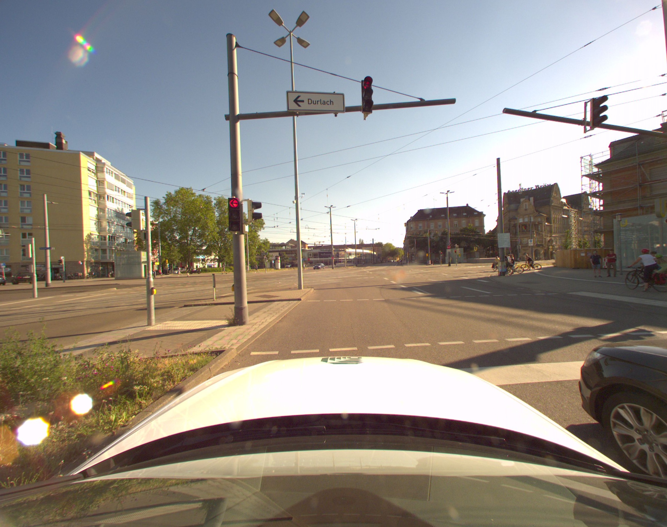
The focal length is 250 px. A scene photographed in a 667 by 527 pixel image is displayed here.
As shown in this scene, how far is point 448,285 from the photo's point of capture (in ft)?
52.5

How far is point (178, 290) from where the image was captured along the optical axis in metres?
17.0

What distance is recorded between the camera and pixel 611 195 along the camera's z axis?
2617 centimetres

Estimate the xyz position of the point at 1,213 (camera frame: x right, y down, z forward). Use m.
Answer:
(-56.57, -7.95, 41.94)

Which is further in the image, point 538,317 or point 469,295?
point 469,295

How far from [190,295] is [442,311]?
1303 centimetres

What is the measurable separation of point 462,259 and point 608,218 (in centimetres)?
4297

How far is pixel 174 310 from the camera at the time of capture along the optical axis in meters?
9.29

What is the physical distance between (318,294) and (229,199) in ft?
23.2

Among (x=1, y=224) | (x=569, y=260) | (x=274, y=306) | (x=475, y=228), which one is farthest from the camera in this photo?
(x=475, y=228)

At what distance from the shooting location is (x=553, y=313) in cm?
730

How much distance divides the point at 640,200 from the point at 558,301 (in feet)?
89.2

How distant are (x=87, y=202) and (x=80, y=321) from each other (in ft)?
186

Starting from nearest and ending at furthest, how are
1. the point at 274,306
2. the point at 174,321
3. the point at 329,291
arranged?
the point at 174,321 < the point at 274,306 < the point at 329,291

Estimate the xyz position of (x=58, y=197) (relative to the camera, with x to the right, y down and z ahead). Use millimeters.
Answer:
(-49582, -11288, 44206)

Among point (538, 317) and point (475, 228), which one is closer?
point (538, 317)

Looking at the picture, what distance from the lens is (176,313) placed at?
8616 mm

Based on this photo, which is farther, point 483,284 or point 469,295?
point 483,284

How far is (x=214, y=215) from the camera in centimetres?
6248

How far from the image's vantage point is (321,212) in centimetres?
1952

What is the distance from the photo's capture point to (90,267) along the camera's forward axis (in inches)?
1861

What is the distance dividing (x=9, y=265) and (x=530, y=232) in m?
122

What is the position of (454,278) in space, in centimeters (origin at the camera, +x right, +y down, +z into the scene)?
(961, 136, 2055)
